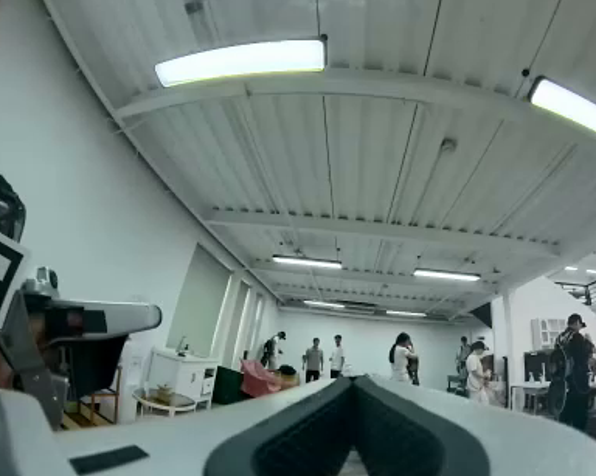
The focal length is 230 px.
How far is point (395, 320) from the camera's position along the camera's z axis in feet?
18.860

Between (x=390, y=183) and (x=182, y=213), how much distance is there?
116.71 inches

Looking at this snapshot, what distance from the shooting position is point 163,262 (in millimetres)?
3174

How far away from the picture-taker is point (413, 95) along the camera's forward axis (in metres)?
1.310

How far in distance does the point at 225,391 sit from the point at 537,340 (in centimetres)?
656.3

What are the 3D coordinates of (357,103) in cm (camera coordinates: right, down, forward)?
(43.5, -109.5, 170.8)

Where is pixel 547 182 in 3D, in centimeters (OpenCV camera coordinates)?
(251.8, -67.9, 154.9)

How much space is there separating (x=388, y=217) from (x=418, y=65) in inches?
74.85

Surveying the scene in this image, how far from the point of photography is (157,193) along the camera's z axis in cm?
302.1

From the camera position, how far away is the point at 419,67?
1.297m

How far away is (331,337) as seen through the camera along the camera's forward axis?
5.890m

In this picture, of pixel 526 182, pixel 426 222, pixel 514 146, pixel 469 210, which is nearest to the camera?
pixel 514 146

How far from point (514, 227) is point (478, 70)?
2.286 metres

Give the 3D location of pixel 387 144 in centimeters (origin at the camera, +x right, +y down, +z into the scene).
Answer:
(78.4, -87.4, 196.7)

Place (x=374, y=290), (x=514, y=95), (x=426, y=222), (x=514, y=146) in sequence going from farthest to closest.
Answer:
(x=374, y=290) → (x=426, y=222) → (x=514, y=146) → (x=514, y=95)

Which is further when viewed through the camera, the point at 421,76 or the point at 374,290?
the point at 374,290

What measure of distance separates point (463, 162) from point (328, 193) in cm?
153.2

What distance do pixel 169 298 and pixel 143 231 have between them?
3.408 ft

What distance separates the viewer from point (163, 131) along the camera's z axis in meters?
2.409

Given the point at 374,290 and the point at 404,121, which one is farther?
the point at 374,290

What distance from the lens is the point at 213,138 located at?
240.0cm

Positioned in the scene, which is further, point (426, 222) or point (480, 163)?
point (426, 222)

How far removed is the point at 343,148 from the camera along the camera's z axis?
2.139 meters
